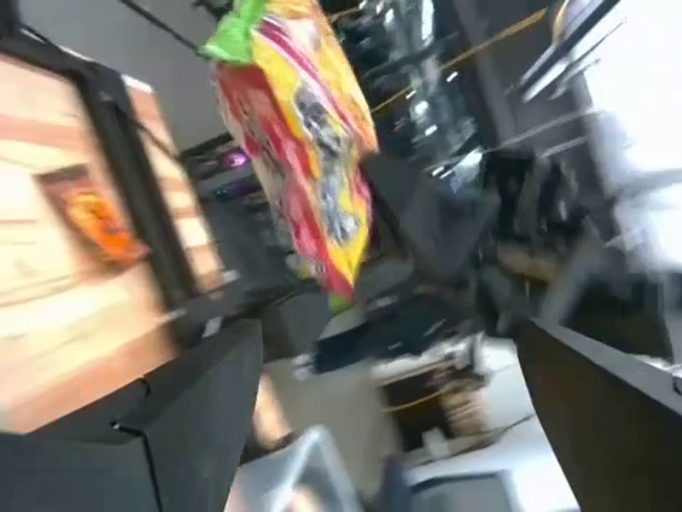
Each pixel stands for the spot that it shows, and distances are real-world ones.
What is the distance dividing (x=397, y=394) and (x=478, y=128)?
2.810m

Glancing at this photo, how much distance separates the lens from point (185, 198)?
0.736m

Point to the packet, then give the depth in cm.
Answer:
[301,142], 22.0 cm

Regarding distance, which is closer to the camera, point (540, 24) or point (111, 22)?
point (111, 22)

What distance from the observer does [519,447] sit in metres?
3.791

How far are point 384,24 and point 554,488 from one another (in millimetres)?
4315

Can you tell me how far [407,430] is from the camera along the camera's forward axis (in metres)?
4.699

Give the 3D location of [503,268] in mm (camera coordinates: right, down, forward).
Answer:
(97, 7, 272)

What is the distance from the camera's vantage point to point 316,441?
496mm

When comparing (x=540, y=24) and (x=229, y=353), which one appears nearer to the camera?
(x=229, y=353)

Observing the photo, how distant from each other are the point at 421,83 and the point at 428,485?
11.576 feet

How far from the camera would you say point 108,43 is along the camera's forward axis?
8.105ft

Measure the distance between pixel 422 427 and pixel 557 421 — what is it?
4958 millimetres

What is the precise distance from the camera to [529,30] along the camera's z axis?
4198 mm

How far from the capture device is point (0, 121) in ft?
1.450

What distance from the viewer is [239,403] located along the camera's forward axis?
0.291ft

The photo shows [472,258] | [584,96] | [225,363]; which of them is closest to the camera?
[225,363]

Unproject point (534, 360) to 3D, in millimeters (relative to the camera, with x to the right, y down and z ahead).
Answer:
(42, 23, 98)
